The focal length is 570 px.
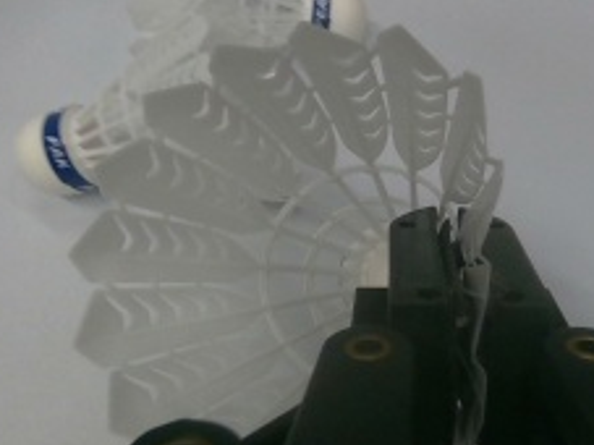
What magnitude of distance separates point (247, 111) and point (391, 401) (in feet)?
0.345

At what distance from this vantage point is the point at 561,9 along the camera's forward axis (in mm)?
225

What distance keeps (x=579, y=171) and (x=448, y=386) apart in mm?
143

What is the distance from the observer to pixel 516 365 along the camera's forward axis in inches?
2.96

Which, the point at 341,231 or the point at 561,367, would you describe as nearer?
the point at 561,367

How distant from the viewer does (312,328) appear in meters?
0.177

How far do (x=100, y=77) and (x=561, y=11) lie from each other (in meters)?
0.184

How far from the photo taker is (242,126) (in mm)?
155

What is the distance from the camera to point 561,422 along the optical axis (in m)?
0.061

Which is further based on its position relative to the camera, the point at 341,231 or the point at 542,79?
the point at 542,79

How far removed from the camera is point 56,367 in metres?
0.173

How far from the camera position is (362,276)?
182mm

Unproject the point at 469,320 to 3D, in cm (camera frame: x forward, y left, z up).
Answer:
(8.5, -2.7, -1.5)

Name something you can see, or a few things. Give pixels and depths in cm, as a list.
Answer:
- shuttlecock [268, 239]: 18.1 cm

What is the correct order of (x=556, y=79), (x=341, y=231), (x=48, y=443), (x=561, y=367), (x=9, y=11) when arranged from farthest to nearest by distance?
(x=9, y=11) > (x=556, y=79) > (x=341, y=231) > (x=48, y=443) > (x=561, y=367)

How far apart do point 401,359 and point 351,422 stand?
13 mm

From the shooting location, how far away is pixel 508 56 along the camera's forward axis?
0.707 ft

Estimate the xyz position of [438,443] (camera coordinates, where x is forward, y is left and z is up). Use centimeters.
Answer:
(7.9, -2.0, -3.2)
